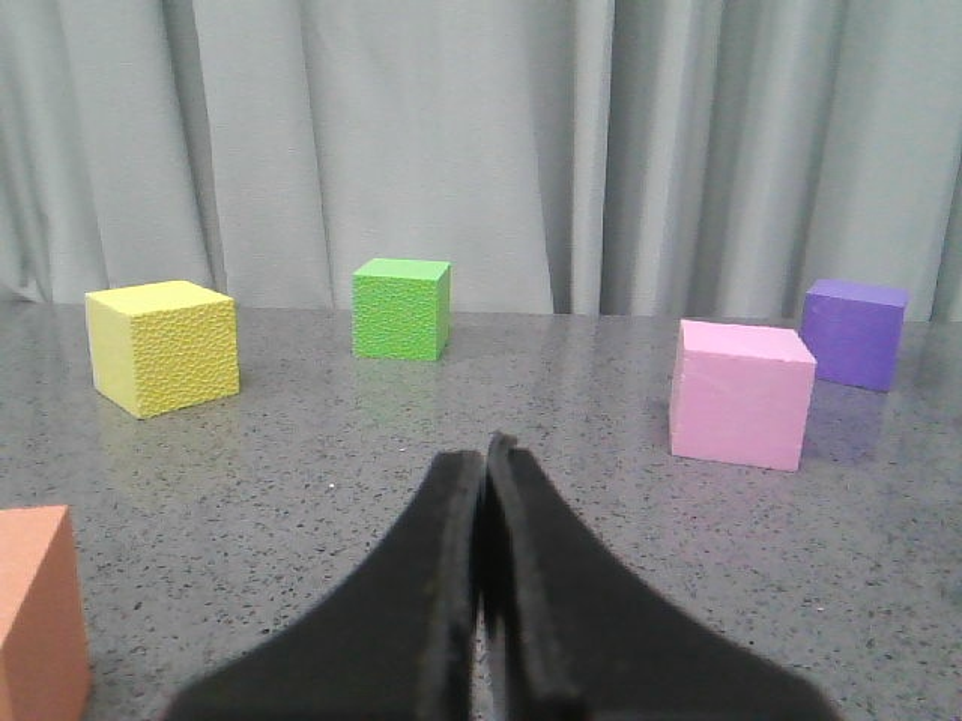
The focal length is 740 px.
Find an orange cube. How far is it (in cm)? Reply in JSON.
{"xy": [45, 669], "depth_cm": 18.0}
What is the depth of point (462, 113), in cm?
61.2
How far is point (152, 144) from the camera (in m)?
0.60
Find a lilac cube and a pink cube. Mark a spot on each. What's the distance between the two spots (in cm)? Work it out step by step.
Lilac cube: pixel (850, 319), depth: about 49.8 cm
Pink cube: pixel (743, 382), depth: about 37.1 cm
Gap in the image plane: about 12.0 cm
Depth gap = 49.8 - 37.1 = 12.7 cm
Distance = sqrt(gap in the image plane^2 + depth gap^2) = sqrt(12.0^2 + 12.7^2) = 17.5 cm
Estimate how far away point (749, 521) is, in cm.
32.9
